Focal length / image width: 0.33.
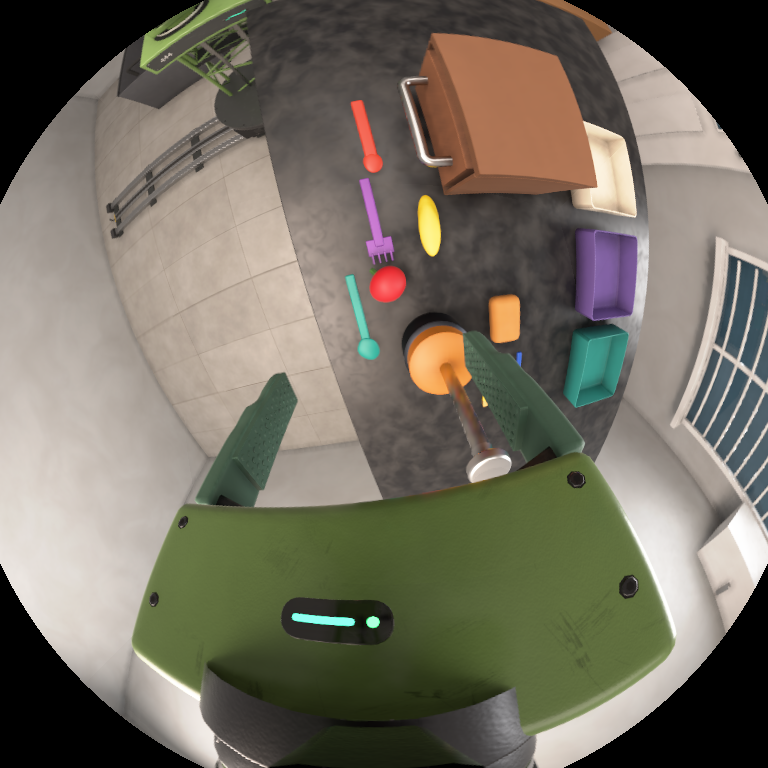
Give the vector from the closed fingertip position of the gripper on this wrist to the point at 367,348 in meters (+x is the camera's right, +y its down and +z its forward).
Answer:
(-0.024, -0.055, 0.312)

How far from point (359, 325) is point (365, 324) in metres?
0.011

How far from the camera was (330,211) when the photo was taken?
33.8 cm

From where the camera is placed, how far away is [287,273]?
119.6cm

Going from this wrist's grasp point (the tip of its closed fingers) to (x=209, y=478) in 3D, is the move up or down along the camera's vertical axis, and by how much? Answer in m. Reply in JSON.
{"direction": "down", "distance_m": 0.045}

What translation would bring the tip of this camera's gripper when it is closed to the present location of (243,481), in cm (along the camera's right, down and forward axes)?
(-5.3, 4.9, -5.6)

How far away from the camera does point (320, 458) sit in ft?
5.683

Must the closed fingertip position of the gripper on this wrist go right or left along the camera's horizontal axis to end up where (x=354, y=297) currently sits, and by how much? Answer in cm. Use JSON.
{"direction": "left", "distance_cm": 4.4}

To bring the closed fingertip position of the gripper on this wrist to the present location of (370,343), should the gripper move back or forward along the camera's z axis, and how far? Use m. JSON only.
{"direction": "forward", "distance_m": 0.308}

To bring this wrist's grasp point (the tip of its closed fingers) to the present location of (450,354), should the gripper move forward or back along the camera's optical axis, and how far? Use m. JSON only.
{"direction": "forward", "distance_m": 0.226}

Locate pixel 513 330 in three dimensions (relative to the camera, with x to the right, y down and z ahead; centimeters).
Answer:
(23.8, -9.8, 42.2)

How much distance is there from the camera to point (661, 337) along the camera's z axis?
942 millimetres

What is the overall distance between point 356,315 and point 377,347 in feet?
0.231

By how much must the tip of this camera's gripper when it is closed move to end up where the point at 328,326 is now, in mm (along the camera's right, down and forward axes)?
(-94, -95, 299)

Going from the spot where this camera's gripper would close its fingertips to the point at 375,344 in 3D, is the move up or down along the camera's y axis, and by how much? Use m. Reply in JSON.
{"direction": "up", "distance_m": 0.062}

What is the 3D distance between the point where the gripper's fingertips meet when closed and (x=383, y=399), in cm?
38.8

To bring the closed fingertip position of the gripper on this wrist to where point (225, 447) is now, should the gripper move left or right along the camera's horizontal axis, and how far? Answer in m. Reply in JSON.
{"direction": "left", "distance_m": 0.062}

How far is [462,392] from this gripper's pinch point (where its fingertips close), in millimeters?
193

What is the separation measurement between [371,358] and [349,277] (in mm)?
153

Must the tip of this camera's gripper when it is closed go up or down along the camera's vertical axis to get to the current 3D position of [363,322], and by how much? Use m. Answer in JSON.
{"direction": "up", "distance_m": 0.099}
